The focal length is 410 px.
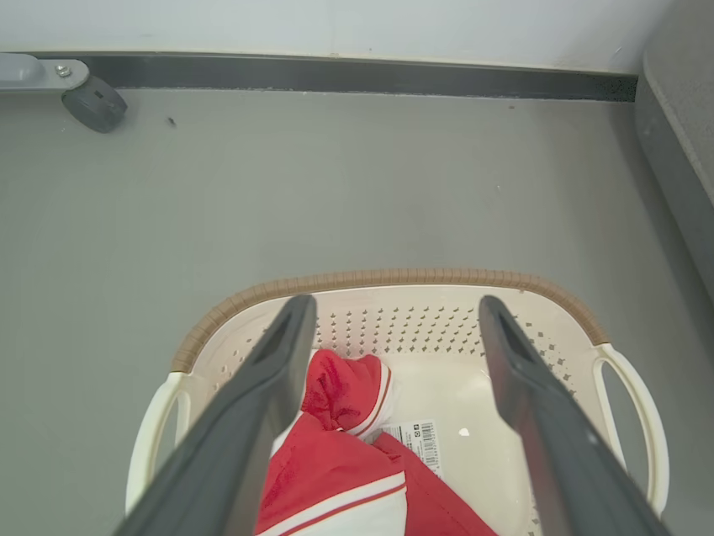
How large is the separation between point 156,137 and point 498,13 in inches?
17.71

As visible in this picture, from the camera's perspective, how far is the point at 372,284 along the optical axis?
1.005 feet

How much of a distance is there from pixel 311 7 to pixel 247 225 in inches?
10.38

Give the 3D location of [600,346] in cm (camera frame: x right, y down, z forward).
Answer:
(18.3, 5.8, 28.6)

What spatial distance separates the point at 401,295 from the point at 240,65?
40.4cm

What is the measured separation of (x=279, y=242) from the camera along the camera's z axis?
0.474m

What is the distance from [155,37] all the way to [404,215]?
1.195ft

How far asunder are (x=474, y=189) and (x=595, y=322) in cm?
27.9

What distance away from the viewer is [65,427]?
37.6 centimetres

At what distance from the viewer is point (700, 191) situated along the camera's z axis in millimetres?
423

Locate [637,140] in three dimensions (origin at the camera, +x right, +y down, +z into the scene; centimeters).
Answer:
(42.7, -19.6, 58.6)

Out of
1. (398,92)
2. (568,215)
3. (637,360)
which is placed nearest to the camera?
(637,360)

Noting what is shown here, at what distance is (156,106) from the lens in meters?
0.552

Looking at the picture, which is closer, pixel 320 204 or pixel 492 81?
pixel 320 204

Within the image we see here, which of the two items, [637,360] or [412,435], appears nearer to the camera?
[412,435]

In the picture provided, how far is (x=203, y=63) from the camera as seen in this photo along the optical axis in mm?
539

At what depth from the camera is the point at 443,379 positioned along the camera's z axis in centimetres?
40.9

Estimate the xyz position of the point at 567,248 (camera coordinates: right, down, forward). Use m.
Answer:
(0.269, -0.025, 0.499)

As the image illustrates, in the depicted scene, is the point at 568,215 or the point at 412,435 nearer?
the point at 412,435

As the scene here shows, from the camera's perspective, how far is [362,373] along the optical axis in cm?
37.4

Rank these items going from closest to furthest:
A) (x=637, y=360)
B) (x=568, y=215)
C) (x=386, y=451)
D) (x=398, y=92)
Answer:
1. (x=386, y=451)
2. (x=637, y=360)
3. (x=568, y=215)
4. (x=398, y=92)

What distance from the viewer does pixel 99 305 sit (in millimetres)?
430

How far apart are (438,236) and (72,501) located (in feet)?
1.459
